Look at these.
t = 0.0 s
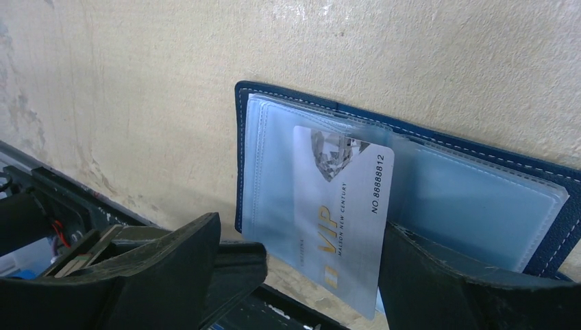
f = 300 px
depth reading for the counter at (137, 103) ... 222 millimetres.
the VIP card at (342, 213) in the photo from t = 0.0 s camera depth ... 134 millimetres.
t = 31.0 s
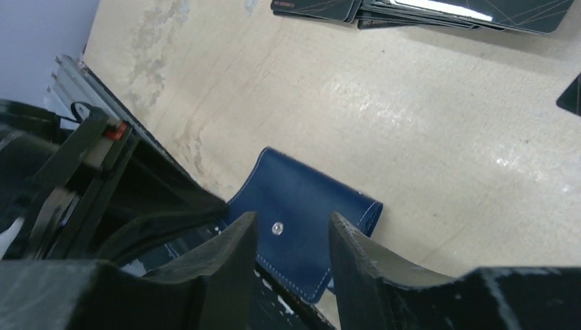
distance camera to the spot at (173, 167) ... 206 millimetres.
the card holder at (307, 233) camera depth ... 200 millimetres.
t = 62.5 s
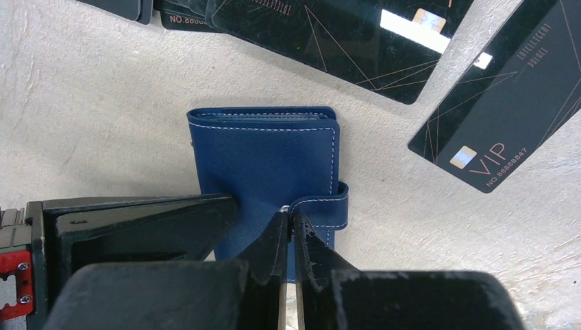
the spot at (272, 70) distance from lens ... 142 millimetres.
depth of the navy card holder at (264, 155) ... 150 millimetres.
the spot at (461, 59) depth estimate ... 130 millimetres.
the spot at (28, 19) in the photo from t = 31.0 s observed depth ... 478 millimetres.
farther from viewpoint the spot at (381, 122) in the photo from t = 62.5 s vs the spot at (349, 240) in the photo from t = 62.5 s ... The spot at (349, 240) in the photo from t = 62.5 s.
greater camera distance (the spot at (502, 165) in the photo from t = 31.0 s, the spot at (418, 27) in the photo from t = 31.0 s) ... The spot at (418, 27) in the photo from t = 31.0 s.
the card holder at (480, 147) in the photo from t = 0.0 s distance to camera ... 116 millimetres.
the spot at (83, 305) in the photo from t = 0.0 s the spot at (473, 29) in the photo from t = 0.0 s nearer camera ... The spot at (83, 305) in the photo from t = 0.0 s.
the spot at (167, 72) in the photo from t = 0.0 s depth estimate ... 194 millimetres.
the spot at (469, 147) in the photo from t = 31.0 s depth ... 176 millimetres.
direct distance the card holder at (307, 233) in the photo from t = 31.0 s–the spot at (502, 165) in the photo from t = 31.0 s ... 122 millimetres.
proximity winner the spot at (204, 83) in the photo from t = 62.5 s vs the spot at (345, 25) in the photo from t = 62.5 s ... The spot at (345, 25) in the photo from t = 62.5 s.
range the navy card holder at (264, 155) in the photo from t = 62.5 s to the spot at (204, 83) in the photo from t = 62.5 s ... 46 millimetres.
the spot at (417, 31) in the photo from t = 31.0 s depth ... 195 millimetres.
